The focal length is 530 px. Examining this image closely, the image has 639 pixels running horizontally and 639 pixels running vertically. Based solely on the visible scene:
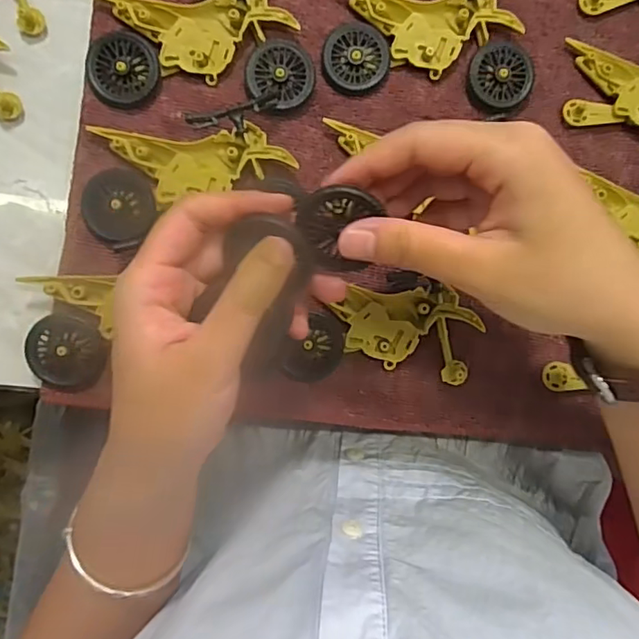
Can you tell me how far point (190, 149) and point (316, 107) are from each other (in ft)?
0.242

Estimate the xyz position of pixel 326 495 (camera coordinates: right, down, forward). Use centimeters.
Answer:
(0.5, 10.0, 30.8)

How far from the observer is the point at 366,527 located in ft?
0.893

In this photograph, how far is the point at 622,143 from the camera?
0.299 m

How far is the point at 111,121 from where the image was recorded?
0.293 m

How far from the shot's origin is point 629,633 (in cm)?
19.8

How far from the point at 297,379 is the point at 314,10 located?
0.677ft

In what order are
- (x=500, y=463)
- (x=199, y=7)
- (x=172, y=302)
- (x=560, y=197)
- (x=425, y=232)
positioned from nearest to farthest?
(x=560, y=197) → (x=425, y=232) → (x=172, y=302) → (x=199, y=7) → (x=500, y=463)

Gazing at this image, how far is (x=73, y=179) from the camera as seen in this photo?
0.967 ft

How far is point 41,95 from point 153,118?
0.204 ft

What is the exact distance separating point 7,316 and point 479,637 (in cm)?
27.4

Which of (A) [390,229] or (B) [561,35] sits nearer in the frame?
(A) [390,229]

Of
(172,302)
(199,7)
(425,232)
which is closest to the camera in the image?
(425,232)

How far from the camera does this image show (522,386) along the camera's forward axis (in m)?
0.299

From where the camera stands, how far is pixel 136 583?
254mm

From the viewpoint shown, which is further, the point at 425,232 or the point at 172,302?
the point at 172,302

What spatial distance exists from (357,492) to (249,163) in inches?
7.60

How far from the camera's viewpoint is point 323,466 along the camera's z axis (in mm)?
333

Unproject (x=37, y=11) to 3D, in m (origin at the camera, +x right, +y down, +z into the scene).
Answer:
(-0.150, -0.166, 0.291)

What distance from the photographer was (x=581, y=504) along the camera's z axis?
1.246 feet

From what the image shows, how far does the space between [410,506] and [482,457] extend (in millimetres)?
83

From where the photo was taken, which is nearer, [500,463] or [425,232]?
[425,232]

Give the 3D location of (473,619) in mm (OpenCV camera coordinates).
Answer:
(60, 115, 206)
